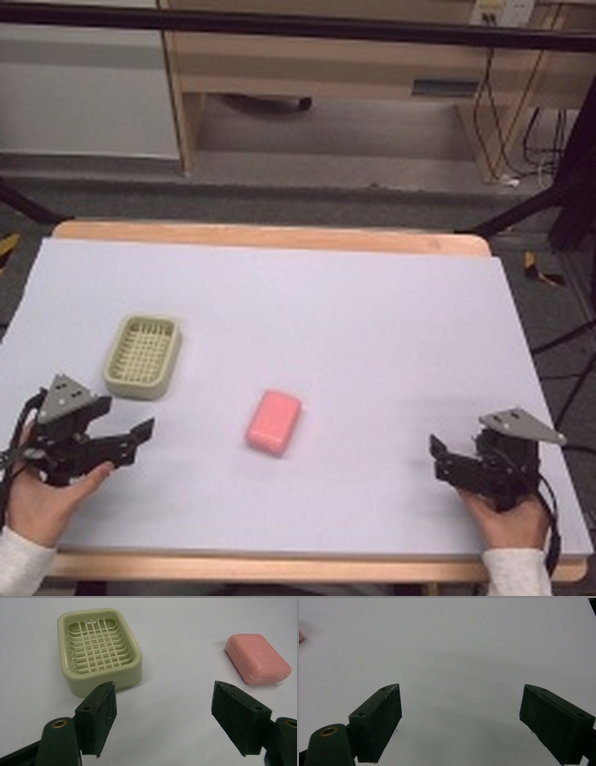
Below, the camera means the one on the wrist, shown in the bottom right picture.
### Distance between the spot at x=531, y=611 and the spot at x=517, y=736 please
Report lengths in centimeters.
18.0 cm

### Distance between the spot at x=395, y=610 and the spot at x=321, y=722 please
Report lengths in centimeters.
16.8 cm

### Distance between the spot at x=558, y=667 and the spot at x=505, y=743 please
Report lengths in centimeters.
10.3 cm

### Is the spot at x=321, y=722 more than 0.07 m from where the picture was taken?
yes

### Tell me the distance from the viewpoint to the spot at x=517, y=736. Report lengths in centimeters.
12.1 cm

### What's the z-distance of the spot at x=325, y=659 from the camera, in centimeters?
16.9 cm

